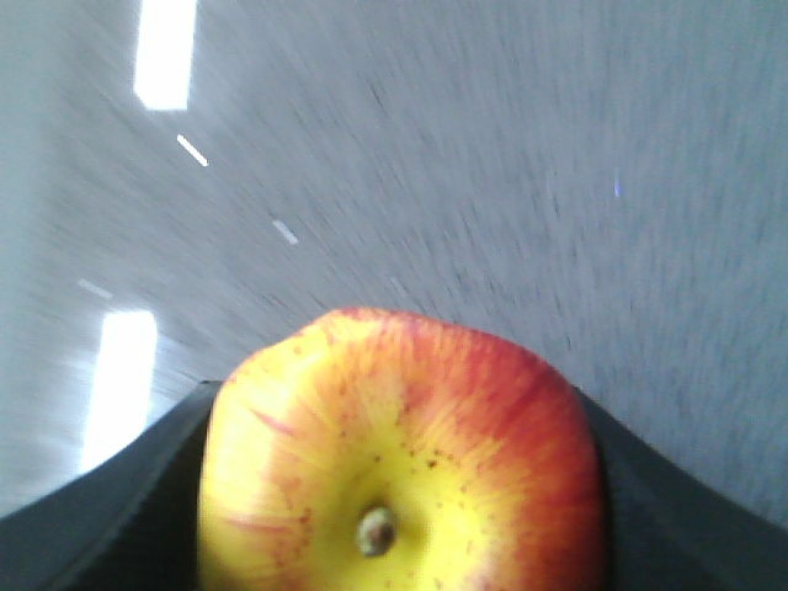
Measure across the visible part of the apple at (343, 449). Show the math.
Actual span: about 5.6 cm
Opposite edges: (206, 449), (595, 449)
Span in the image = 595 - 206 = 389 px
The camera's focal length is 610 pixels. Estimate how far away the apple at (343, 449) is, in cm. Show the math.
Depth = focal length * actual span / span in the image = 610 * 5.6 / 389 = 8.8 cm
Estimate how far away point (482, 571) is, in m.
0.080
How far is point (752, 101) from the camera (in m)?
0.304
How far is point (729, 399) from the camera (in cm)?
26.0
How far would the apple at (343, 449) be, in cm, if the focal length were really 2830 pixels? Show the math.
Depth = focal length * actual span / span in the image = 2830 * 5.6 / 389 = 40.7 cm
